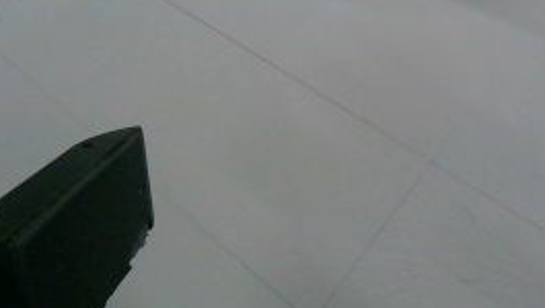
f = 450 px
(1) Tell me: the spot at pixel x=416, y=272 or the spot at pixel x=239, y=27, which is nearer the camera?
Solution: spot at pixel x=416, y=272
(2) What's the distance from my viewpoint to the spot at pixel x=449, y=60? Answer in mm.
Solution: 236
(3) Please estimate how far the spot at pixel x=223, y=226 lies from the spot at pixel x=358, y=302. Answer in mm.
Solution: 71
